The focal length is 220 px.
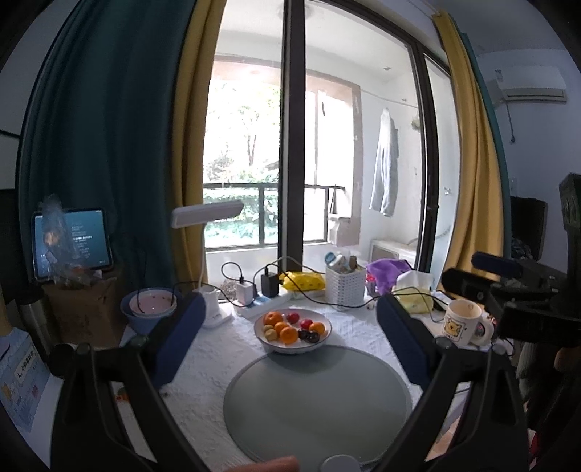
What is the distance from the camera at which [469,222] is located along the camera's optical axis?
2.991ft

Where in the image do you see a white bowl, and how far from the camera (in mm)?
(291,349), 396 mm

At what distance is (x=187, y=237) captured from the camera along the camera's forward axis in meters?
0.525

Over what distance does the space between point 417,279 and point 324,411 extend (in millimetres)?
456

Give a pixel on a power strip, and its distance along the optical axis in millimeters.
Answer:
(261, 305), 595 millimeters

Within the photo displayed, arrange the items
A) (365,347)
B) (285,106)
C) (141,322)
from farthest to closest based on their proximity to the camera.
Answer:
(285,106)
(365,347)
(141,322)

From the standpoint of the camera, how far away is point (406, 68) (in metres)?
0.990

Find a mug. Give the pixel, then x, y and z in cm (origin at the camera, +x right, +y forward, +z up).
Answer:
(459, 323), at (38.2, 35.9, -19.8)

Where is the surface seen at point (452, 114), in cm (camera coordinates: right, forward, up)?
(131.7, 123.7, 97.0)

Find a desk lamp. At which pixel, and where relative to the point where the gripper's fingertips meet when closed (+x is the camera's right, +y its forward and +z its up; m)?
(207,214), offset (-0.155, 0.274, 0.074)

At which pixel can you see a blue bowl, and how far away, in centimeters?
(150, 320), 37.6 centimeters

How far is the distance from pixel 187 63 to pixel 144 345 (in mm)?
584

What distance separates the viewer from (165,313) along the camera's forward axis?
1.330ft

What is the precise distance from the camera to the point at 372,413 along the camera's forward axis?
9.92 inches

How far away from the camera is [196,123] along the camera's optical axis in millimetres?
442

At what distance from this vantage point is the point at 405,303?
54.5cm

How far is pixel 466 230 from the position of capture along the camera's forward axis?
3.010ft

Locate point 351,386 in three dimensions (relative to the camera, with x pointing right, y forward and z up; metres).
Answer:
(0.112, 0.320, -0.270)

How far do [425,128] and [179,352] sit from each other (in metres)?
1.352

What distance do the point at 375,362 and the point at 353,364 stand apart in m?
0.048

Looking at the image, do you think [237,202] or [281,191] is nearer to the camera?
[237,202]

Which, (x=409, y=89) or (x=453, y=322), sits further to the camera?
(x=409, y=89)

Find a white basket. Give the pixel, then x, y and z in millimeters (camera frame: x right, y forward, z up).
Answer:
[345,287], at (155, 589, -144)
